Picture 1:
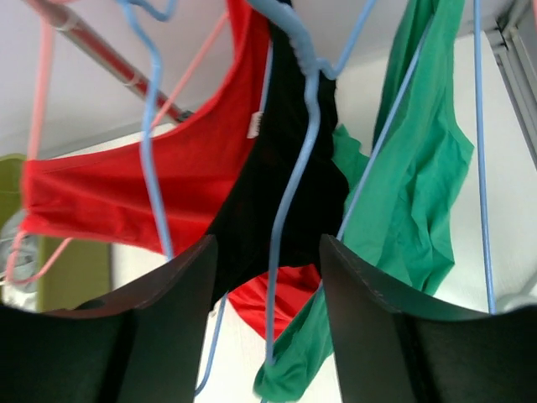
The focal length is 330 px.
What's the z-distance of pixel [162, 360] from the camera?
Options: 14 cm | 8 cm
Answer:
8 cm
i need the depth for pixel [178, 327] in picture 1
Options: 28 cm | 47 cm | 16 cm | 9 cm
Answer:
9 cm
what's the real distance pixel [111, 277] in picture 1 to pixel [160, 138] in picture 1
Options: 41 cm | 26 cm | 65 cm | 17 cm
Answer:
41 cm
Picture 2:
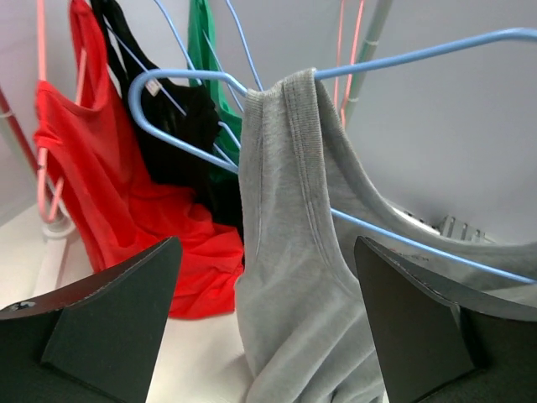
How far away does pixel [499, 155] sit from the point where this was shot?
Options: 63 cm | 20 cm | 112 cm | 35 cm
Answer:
63 cm
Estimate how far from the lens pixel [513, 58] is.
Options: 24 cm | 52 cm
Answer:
52 cm
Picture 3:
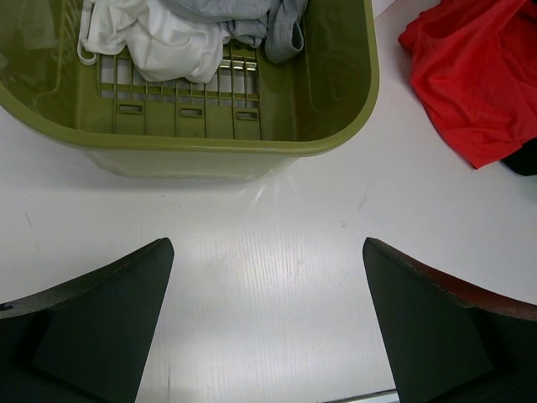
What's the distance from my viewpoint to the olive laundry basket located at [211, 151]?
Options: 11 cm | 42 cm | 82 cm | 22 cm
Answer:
22 cm
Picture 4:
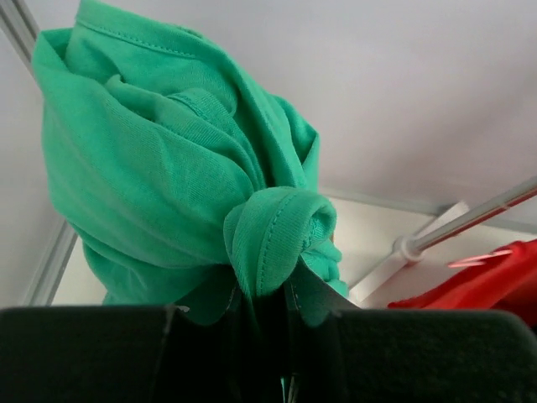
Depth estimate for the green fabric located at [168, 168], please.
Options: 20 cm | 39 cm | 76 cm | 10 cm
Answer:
10 cm
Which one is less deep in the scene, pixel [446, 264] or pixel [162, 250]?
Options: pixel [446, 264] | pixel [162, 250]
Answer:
pixel [162, 250]
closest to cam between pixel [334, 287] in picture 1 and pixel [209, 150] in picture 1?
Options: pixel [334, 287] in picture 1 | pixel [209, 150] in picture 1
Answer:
pixel [334, 287] in picture 1
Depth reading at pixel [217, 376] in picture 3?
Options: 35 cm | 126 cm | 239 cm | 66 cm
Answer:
35 cm
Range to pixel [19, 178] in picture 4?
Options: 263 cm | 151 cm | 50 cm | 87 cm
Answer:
50 cm
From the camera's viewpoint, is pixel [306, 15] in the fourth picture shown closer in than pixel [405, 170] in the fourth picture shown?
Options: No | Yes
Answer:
Yes
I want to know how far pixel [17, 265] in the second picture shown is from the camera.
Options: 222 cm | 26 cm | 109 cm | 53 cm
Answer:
53 cm
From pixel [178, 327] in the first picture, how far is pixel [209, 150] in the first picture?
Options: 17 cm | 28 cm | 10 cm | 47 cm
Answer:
28 cm
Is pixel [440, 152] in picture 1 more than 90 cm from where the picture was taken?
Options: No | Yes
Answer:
No
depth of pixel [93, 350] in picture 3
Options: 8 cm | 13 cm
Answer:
8 cm
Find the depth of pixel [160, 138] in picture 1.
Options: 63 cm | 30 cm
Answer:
30 cm
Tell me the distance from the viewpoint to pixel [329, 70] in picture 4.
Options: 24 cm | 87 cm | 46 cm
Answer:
46 cm
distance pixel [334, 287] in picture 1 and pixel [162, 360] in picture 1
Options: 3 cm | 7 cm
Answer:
7 cm
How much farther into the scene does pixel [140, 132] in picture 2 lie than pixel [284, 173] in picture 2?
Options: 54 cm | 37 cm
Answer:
37 cm
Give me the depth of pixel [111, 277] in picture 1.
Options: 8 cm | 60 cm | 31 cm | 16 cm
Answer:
60 cm
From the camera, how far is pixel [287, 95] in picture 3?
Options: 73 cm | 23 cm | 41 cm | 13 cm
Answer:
41 cm
